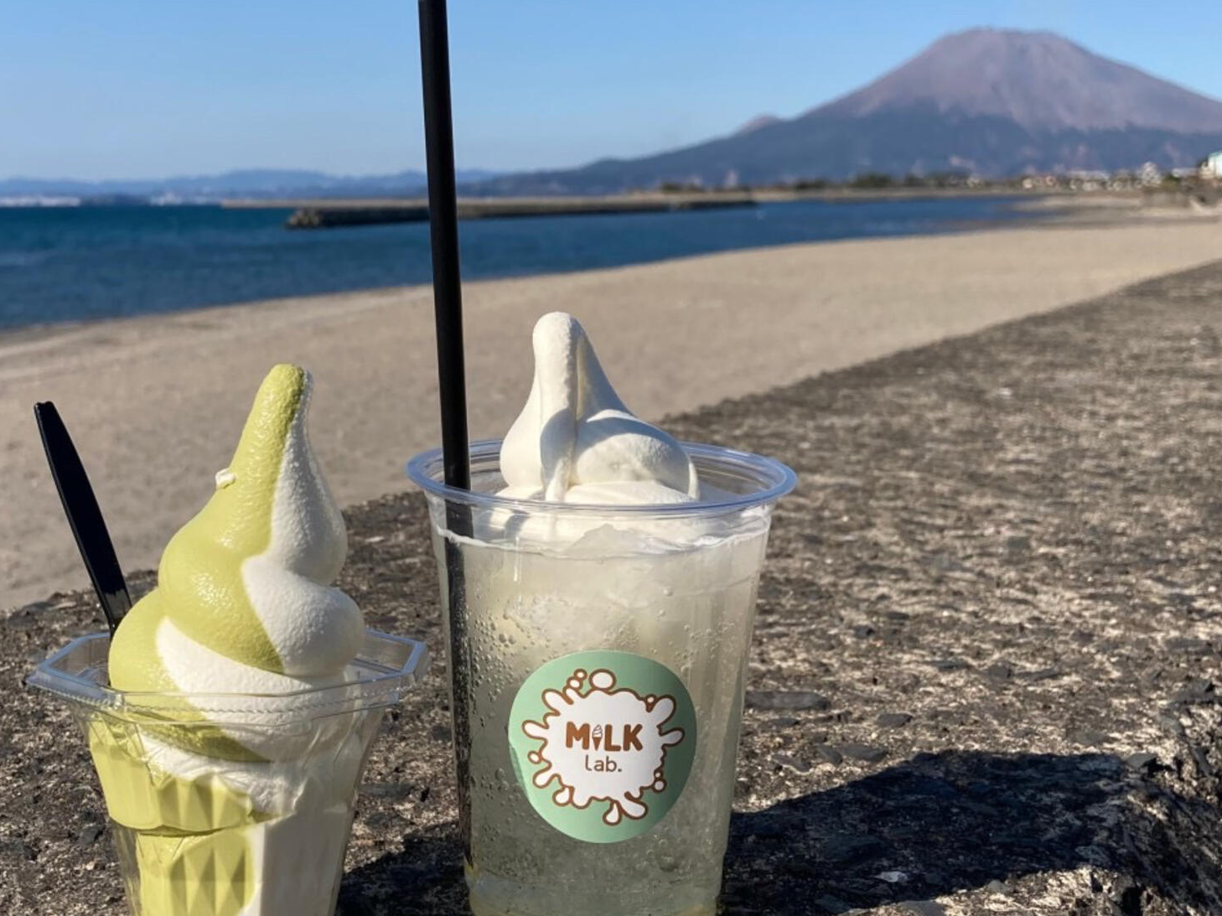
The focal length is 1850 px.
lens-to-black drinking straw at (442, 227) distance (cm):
44
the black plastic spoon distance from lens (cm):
47
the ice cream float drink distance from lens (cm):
44
